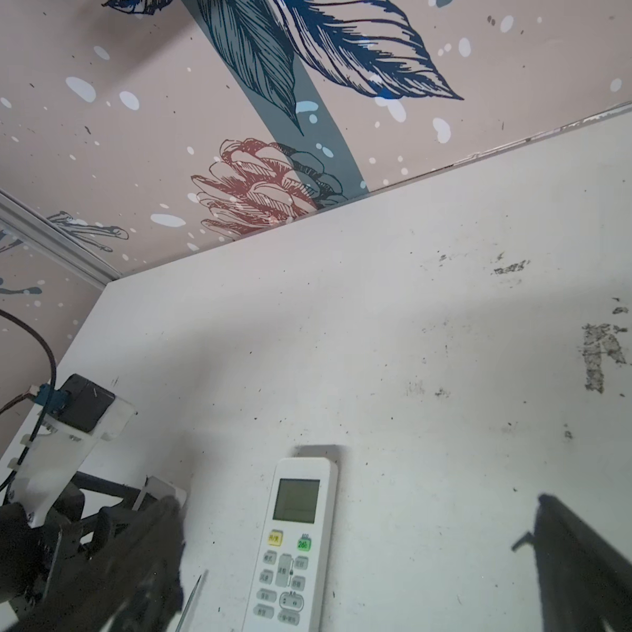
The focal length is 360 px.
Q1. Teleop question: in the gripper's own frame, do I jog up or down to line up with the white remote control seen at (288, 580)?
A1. down

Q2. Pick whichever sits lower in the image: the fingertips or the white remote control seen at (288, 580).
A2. the white remote control seen at (288, 580)

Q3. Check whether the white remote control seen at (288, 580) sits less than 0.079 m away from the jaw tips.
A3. no

